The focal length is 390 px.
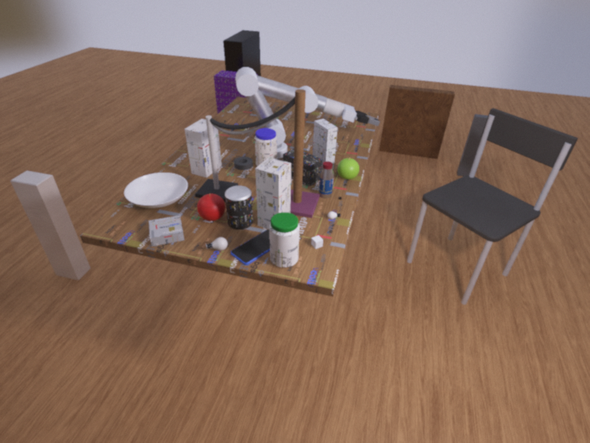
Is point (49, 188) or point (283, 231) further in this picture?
point (49, 188)

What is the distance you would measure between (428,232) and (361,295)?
75.0 centimetres

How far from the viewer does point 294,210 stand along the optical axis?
1.181 m

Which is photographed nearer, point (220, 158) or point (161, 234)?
point (161, 234)

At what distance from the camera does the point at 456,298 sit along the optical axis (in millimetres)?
2078

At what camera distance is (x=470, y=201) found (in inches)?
78.72

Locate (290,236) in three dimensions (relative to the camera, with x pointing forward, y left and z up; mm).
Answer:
(940, 10, -37)

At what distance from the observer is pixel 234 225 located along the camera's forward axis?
43.75 inches

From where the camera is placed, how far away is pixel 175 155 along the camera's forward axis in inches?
58.22

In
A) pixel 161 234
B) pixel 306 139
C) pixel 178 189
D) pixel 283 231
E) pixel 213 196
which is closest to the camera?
pixel 283 231

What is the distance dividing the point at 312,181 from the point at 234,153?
0.366m

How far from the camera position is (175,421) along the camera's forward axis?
1.535 meters

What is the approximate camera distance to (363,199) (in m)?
2.818

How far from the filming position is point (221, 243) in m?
1.030

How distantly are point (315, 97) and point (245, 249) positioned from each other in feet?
2.245

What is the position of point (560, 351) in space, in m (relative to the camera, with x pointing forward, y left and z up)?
(1.831, -1.249, -0.610)

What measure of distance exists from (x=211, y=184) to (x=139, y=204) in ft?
0.796
